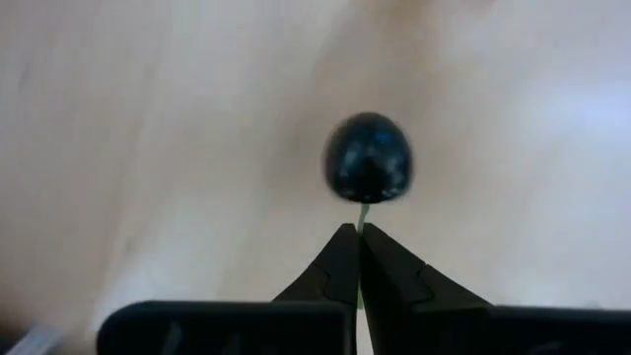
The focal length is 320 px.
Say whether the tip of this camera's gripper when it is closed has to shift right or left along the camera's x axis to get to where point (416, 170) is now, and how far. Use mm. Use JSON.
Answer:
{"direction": "right", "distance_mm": 33}

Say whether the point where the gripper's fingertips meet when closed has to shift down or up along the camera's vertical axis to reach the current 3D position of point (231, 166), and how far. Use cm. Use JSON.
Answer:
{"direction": "up", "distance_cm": 2.5}

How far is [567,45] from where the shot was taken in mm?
131

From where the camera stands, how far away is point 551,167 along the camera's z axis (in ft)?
0.487

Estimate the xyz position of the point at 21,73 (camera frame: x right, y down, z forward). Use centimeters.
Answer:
(-10.6, -3.8, 11.3)

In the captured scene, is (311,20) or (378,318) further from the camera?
(311,20)

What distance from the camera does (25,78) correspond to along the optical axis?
11.4 cm

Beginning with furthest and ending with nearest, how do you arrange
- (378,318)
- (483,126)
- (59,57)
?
(483,126)
(59,57)
(378,318)

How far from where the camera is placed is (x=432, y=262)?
0.521 ft

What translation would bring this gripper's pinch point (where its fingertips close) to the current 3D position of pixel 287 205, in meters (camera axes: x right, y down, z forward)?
(-0.024, -0.008, 0.031)

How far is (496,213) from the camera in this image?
0.503 feet

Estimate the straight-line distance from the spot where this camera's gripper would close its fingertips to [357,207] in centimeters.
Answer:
3.6

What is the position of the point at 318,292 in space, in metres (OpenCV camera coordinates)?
(0.000, 0.021, 0.061)

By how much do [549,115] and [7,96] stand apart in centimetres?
21.7

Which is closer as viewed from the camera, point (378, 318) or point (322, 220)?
point (378, 318)

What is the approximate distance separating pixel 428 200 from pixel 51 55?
15.9 cm

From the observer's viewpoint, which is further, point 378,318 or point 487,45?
point 487,45

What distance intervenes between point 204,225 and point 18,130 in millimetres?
77

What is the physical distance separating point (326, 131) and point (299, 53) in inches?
1.26

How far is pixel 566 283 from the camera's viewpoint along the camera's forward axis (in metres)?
0.173

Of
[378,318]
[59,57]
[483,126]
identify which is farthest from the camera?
[483,126]

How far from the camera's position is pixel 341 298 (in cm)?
6.1

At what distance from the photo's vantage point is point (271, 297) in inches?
6.11

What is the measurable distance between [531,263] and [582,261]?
0.030 m

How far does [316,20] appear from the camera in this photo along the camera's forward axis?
0.118m

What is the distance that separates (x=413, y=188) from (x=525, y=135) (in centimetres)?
5.5

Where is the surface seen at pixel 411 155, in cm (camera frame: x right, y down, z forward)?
(4.0, -1.1, 13.6)
